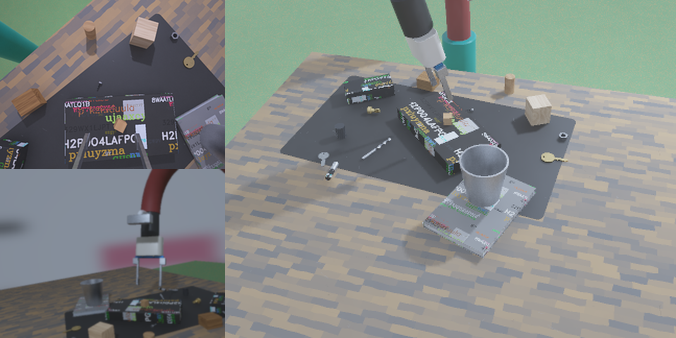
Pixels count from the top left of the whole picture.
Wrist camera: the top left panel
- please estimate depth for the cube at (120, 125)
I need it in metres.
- Estimated at 0.227 metres.
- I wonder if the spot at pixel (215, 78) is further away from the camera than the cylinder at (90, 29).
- Yes.
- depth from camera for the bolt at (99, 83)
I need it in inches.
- Depth: 10.5 inches.
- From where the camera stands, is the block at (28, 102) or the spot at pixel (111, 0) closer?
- Going with the block at (28, 102).
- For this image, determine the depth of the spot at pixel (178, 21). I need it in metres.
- 0.293 metres.
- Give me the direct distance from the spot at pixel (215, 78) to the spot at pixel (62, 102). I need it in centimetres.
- Straight line: 35.8 centimetres.
